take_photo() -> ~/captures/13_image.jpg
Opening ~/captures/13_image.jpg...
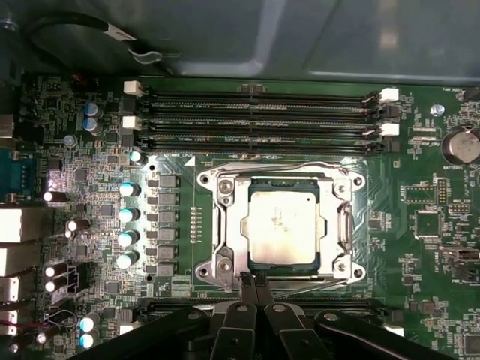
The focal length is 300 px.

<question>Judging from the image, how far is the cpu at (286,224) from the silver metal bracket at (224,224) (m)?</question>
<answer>They're about 0.037 m apart.</answer>
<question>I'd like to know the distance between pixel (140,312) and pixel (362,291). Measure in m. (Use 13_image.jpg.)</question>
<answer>Roughly 0.134 m in a straight line.</answer>
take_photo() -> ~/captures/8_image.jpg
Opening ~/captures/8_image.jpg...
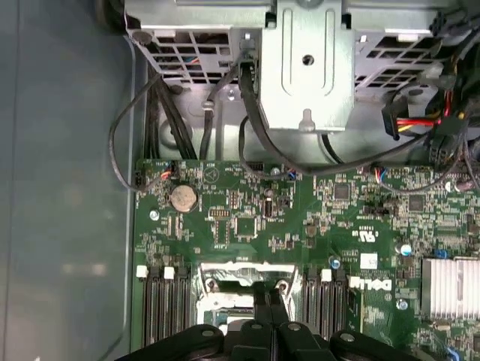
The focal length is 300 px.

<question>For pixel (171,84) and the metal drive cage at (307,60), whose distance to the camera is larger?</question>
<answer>The farther one is pixel (171,84).</answer>
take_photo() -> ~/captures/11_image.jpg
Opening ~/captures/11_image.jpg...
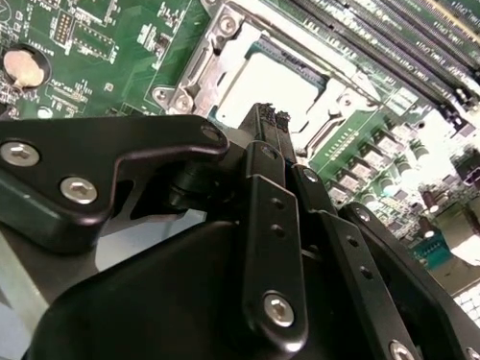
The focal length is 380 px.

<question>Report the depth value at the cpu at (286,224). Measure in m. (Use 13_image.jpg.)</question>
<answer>The depth is 0.176 m.</answer>
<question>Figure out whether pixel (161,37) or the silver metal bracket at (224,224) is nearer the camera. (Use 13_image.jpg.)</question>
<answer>Going with pixel (161,37).</answer>
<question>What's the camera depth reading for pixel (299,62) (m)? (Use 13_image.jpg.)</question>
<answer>Pixel (299,62) sits about 0.168 m away.</answer>
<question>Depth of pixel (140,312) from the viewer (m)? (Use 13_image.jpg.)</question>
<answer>Depth: 0.166 m.</answer>
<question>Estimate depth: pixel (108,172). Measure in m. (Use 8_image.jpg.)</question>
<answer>The camera is 0.199 m from pixel (108,172).</answer>
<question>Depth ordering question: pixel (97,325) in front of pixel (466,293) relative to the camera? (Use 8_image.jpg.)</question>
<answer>Yes</answer>
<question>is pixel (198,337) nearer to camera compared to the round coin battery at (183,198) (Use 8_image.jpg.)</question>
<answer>Yes</answer>
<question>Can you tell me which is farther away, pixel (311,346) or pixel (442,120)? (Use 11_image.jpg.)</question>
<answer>I think pixel (442,120).</answer>
